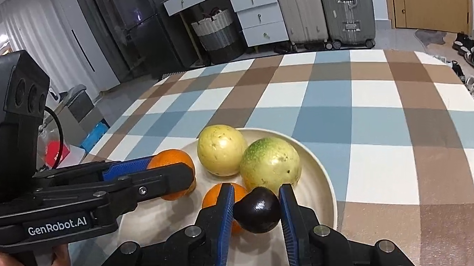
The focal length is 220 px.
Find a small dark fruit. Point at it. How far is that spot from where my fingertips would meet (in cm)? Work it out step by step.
Where the fingertips would meet: at (257, 198), depth ~ 12.9 cm
Small dark fruit: at (257, 209), depth ~ 10.8 cm
Forward = object depth - fingertip depth = 10.8 - 12.9 = -2.1 cm
Right of the fingertips ~ 0.0 cm
Down from the fingertips ~ 0.0 cm
Straight-line distance = sqrt(forward**2 + right**2 + down**2) = sqrt((-2.1)**2 + 0.0**2 + 0.0**2) = 2.1 cm
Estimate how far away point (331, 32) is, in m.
1.36
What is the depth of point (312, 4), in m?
1.26
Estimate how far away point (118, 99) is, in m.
2.48
